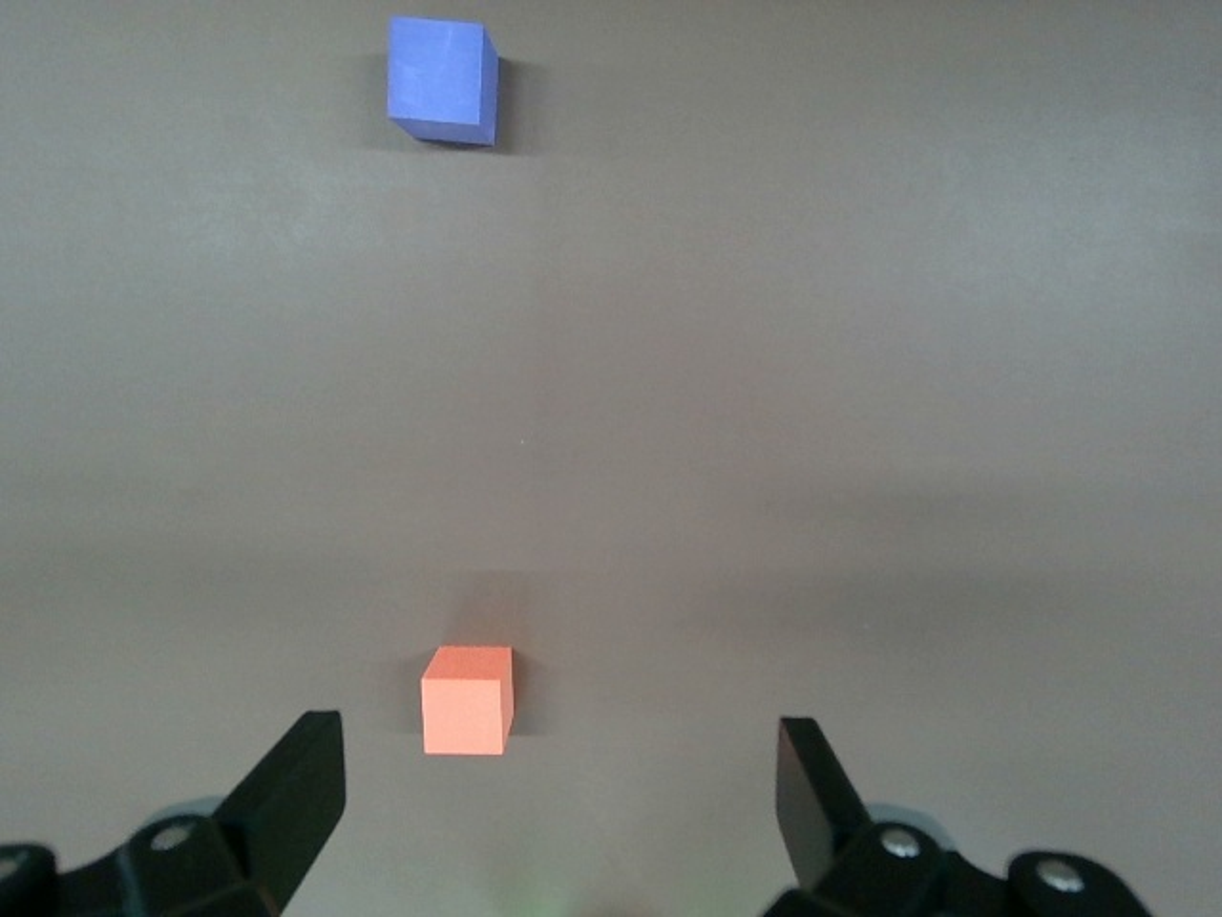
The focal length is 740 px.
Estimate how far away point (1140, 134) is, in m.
0.53
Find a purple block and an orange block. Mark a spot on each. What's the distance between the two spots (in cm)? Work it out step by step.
Purple block: pixel (443, 83), depth ≈ 46.7 cm
Orange block: pixel (466, 700), depth ≈ 55.6 cm
Difference across the image ≈ 42.1 cm
Depth difference = 55.6 - 46.7 = 8.9 cm
Total distance = √(difference across the image² + depth difference²) = √(42.1² + 8.9²) = 43.0 cm
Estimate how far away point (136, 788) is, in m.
0.63
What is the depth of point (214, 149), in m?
0.53
